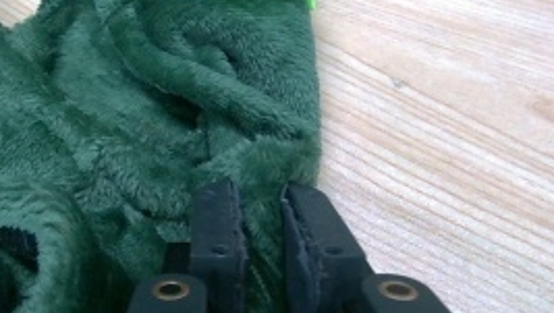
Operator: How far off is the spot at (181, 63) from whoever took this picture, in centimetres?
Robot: 10.2 cm
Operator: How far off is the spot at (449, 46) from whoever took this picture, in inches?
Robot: 5.7 in
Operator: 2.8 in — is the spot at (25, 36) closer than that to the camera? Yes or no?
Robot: no
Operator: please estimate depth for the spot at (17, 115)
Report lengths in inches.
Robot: 4.0 in
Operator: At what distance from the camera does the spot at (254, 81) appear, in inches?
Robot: 4.0 in
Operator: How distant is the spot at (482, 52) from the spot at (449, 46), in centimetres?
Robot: 0.9 cm
